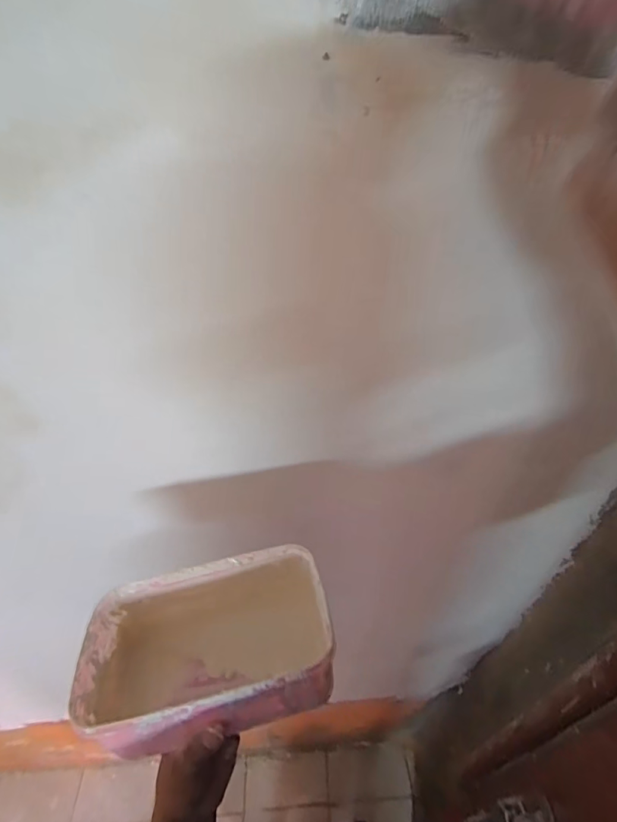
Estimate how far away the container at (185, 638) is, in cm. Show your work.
Edges: (69, 695), (331, 623)
True span ~ 22.2 cm
Span in pixels = sqrt((331 - 69)**2 + (695 - 623)**2) = 272 px
Focal length ~ 410 px
Depth = focal length * true span / span in pixels = 410 * 22.2 / 272 = 33.5 cm
